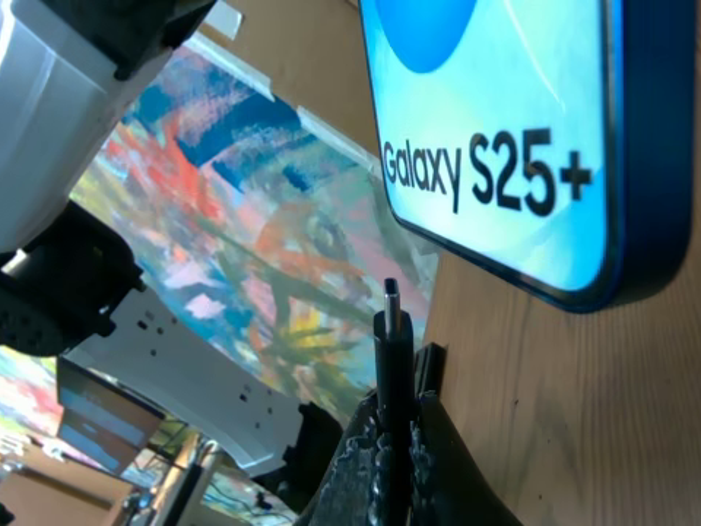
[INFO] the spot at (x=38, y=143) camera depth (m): 0.25
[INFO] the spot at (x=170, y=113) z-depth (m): 0.95
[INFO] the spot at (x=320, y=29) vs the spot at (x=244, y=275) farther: spot at (x=244, y=275)
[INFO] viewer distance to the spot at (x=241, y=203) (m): 1.08
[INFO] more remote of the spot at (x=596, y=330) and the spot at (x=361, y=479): spot at (x=596, y=330)
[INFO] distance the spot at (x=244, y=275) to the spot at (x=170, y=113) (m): 0.46
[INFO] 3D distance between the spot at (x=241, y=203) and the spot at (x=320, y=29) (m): 0.45
